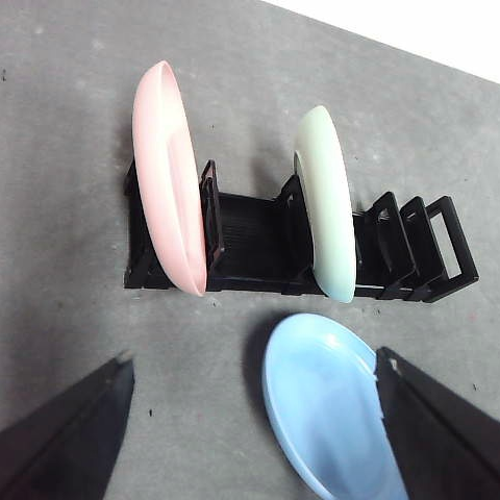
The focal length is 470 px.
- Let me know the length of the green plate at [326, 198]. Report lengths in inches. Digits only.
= 7.1
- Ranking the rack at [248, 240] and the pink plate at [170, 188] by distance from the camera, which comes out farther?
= rack
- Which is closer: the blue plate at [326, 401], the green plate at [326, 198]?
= green plate
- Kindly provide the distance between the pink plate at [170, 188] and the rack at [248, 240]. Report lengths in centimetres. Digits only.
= 21.5
